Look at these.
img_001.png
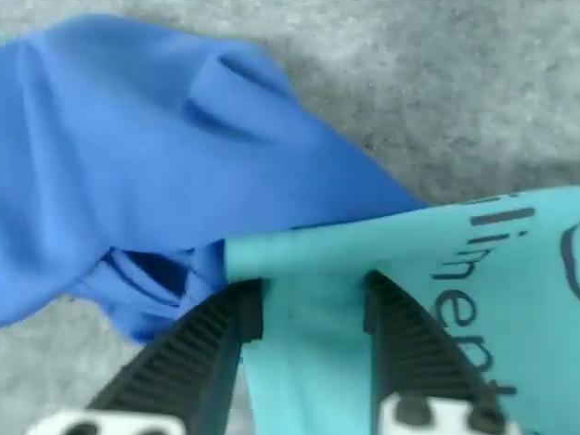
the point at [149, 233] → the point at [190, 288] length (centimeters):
2.2
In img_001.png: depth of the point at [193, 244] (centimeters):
11.2
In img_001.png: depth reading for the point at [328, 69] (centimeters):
15.4
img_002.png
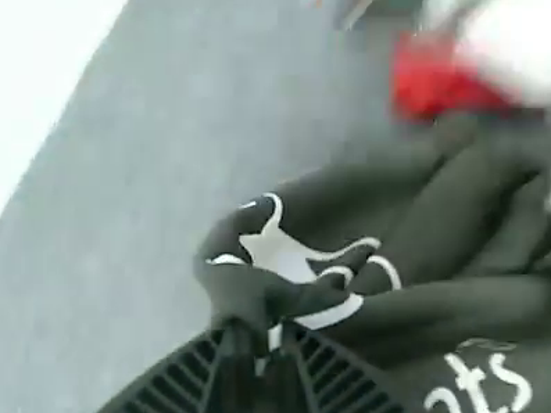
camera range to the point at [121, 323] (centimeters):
41.9
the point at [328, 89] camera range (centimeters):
43.4
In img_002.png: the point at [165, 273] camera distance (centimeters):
42.3
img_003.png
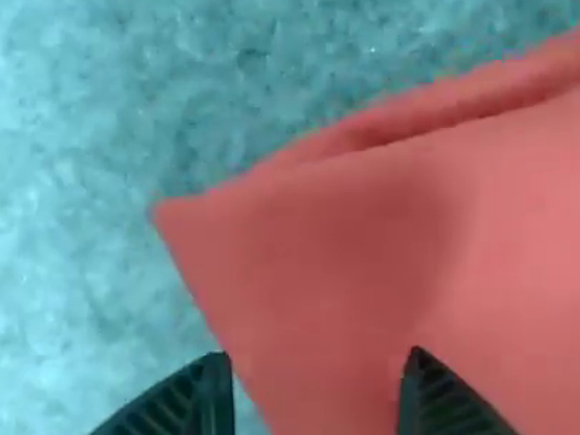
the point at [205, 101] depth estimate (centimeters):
14.9
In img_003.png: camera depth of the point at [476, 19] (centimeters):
14.7
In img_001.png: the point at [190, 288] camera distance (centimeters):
12.6
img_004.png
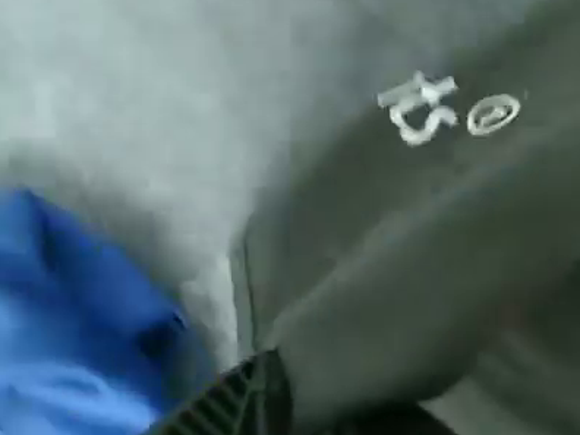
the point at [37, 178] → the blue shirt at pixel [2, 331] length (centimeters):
7.0
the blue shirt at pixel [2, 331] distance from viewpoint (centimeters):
18.6
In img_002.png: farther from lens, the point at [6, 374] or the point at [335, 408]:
point at [6, 374]
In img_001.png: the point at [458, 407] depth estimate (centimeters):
7.6
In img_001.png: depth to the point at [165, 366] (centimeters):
9.1
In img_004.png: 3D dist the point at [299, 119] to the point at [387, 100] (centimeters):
2.9
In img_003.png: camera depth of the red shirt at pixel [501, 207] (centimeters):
14.1
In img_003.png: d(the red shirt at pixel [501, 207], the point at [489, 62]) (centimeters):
3.2
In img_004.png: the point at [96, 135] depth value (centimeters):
23.2
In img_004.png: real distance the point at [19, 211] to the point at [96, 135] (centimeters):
3.7
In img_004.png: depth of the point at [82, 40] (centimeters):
23.2
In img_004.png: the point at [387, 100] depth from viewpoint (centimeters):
19.7
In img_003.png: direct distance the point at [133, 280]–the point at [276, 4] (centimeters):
7.2
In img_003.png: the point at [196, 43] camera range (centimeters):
14.8
